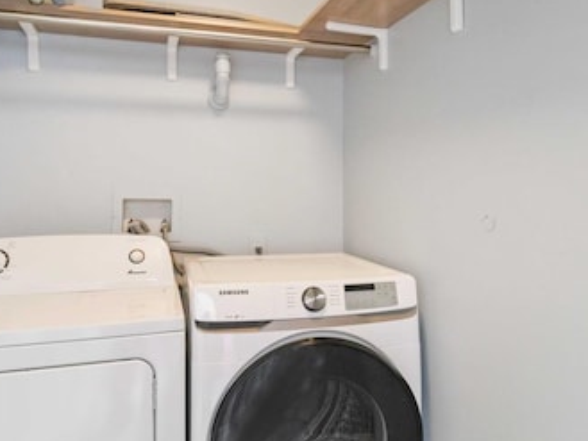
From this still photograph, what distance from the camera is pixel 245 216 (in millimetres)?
2226

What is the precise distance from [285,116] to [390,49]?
620 mm

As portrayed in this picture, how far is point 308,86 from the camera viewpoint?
2.26 meters

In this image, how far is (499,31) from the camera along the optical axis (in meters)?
1.19

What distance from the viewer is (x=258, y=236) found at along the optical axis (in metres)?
2.24

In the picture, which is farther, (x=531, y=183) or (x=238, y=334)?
(x=238, y=334)

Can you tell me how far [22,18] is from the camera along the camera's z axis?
1707 mm

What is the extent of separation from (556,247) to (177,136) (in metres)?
1.59

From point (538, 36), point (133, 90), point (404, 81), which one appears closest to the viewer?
point (538, 36)

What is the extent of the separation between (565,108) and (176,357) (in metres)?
1.14

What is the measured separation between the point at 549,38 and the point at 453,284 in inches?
28.5

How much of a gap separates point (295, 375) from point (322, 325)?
0.51ft

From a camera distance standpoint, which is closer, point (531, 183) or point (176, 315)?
point (531, 183)

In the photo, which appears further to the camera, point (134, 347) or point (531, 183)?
point (134, 347)

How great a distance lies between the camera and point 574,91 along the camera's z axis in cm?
96

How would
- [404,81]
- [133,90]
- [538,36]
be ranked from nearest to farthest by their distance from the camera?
[538,36]
[404,81]
[133,90]

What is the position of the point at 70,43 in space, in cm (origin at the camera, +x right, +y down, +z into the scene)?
(-87, -71, 203)

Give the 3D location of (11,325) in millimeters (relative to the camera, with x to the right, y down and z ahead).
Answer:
(-687, 257, 1299)

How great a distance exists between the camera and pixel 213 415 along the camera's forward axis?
1362 mm

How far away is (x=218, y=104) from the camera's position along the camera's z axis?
2.12 metres

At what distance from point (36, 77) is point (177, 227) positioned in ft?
2.59

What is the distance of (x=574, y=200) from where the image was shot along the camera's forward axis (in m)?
0.97

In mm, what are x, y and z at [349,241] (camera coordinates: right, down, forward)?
(269, 97, 2257)
